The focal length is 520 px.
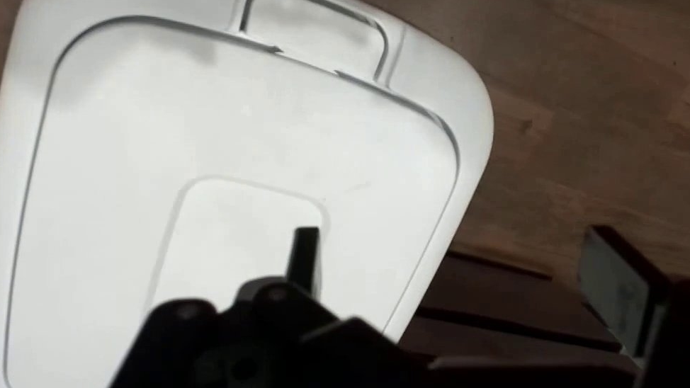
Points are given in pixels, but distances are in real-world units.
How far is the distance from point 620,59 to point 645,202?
407mm

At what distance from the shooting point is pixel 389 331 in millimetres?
439

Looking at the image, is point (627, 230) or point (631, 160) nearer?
point (631, 160)

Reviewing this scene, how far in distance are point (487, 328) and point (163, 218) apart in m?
0.769

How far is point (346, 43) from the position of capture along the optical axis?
12.67 inches

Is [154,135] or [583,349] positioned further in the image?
[583,349]

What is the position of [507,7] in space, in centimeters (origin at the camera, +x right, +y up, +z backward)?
(30.8, 35.4, -98.0)

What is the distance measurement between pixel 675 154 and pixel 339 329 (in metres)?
1.410

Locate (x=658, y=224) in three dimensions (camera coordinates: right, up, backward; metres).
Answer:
(0.820, -0.079, -1.342)

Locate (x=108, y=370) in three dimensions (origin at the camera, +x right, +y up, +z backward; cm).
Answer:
(-17.6, -13.2, -39.1)

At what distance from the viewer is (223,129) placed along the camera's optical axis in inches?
12.66

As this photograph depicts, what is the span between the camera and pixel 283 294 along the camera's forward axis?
0.381 feet

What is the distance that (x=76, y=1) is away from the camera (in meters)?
0.277

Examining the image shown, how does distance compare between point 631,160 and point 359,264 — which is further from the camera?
point 631,160

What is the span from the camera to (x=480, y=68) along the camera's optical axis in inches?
40.30

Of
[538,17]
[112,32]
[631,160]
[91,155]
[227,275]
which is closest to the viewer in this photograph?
[112,32]

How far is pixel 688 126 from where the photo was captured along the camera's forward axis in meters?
1.219

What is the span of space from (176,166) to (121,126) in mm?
39

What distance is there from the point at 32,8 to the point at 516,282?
3.599ft

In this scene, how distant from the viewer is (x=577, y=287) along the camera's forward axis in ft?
4.483

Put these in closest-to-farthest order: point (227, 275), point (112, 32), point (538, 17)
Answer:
point (112, 32) < point (227, 275) < point (538, 17)

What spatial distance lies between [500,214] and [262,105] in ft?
3.190

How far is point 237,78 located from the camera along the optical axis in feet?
1.015
